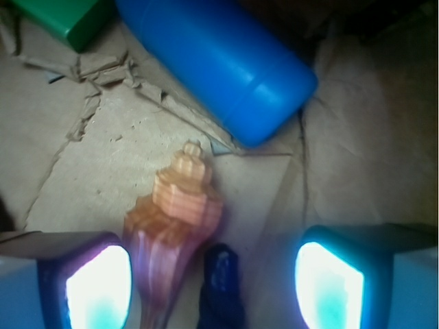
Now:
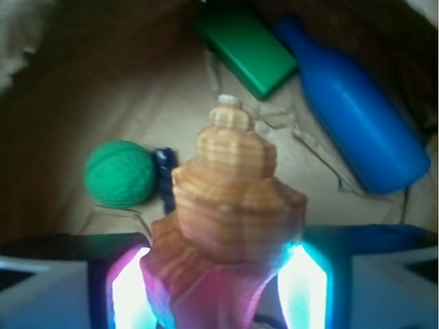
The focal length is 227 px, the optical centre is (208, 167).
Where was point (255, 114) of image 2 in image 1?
[72, 72]
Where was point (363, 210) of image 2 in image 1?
[252, 175]
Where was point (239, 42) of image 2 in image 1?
out of view
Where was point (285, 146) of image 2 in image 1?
[126, 110]
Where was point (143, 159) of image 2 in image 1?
out of view
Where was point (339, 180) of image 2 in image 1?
[210, 140]
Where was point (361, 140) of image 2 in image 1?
[209, 65]
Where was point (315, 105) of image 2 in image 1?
[142, 35]
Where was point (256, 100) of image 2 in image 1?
[75, 53]
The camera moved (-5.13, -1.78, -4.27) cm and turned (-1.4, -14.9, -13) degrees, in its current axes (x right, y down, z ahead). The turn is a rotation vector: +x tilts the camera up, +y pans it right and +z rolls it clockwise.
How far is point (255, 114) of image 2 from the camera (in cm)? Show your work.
Match in image 1: (72, 72)
Lens distortion: too large to triangulate
Depth ~ 14.5 cm
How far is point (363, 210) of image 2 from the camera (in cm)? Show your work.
Match in image 1: (252, 175)
Lens distortion: too large to triangulate
Depth ~ 13.0 cm
